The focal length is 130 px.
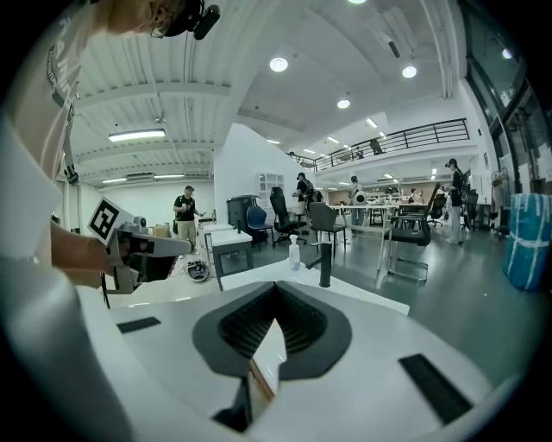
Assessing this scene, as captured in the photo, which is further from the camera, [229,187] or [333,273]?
[229,187]

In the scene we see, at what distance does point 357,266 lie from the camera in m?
1.47

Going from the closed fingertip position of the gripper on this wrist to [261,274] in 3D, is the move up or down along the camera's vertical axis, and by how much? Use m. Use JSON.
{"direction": "down", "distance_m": 0.221}

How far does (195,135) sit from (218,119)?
95.2 cm

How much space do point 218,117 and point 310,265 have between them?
110.12 inches

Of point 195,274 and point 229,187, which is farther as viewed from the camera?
point 229,187

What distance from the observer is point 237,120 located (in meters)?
5.60

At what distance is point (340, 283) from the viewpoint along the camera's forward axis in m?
0.45

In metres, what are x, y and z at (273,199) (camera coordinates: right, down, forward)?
(-0.037, -0.326, 2.406)

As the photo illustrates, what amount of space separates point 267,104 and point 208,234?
6187mm

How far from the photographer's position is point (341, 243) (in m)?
2.45

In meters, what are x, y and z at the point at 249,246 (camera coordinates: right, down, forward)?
(-0.272, 0.305, 1.320)

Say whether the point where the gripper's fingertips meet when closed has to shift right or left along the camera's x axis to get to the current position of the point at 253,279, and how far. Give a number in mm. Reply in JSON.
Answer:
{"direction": "left", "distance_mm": 96}

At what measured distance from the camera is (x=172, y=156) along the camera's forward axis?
322.7cm

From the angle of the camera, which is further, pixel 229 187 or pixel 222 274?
pixel 229 187

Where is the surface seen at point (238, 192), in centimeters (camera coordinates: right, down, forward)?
(-101.7, -66.4, 343.1)

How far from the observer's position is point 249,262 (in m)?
1.33

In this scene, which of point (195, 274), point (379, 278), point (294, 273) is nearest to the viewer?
point (294, 273)

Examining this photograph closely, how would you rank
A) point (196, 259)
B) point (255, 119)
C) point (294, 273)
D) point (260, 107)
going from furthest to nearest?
1. point (255, 119)
2. point (260, 107)
3. point (196, 259)
4. point (294, 273)

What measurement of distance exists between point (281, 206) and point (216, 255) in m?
1.45

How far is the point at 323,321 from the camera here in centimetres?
6.3

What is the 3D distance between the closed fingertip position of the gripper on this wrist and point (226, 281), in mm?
521

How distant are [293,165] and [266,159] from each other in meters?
1.18

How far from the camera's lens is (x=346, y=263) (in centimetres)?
159.7

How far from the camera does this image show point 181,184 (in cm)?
446.0

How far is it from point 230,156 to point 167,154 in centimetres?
210.1

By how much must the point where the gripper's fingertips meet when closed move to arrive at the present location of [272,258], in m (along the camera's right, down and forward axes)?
(-0.053, 0.612, 1.926)
